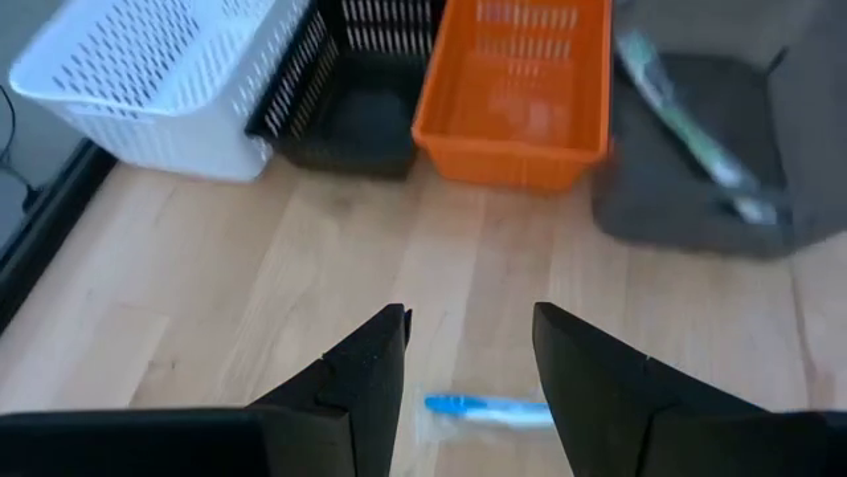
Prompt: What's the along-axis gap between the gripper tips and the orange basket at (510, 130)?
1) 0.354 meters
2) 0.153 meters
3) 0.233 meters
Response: 3

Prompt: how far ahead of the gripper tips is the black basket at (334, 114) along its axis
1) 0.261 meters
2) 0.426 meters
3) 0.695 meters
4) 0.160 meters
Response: 1

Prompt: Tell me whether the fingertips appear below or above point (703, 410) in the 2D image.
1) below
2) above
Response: 2

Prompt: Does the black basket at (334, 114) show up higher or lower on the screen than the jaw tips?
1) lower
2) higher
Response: 2

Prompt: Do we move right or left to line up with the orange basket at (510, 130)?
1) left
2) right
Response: 2

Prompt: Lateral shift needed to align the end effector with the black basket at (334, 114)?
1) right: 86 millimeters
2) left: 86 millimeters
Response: 2

